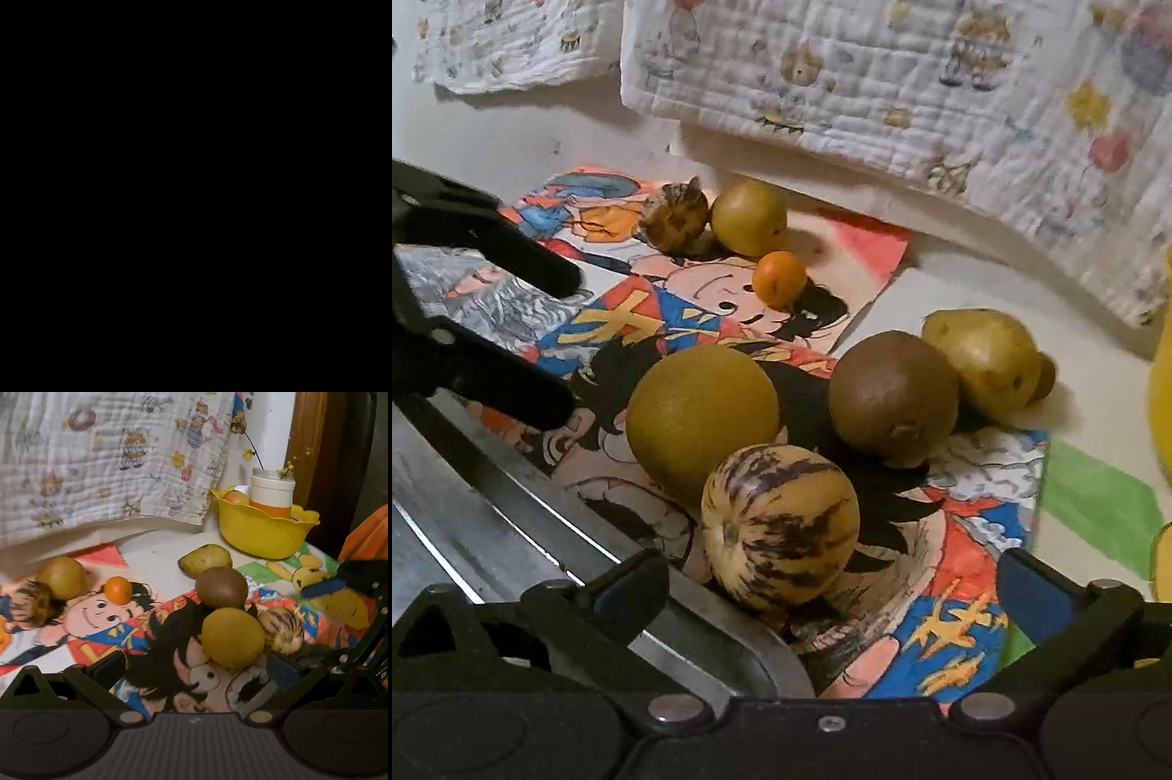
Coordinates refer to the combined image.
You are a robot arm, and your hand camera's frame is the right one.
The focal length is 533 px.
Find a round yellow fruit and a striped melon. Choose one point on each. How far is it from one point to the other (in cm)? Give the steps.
Round yellow fruit: at (703, 416), depth ≈ 17.7 cm
Striped melon: at (781, 525), depth ≈ 14.8 cm
Difference in the image plane ≈ 4.3 cm
Depth difference = 17.7 - 14.8 = 2.9 cm
Straight-line distance = √(difference in the image plane² + depth difference²) = √(4.3² + 2.9²) = 5.2 cm
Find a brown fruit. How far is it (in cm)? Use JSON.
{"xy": [892, 399], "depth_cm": 20.8}
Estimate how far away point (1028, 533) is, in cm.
20.0
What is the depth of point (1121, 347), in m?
0.345
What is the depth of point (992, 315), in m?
0.248
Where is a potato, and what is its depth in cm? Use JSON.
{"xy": [987, 361], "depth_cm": 23.4}
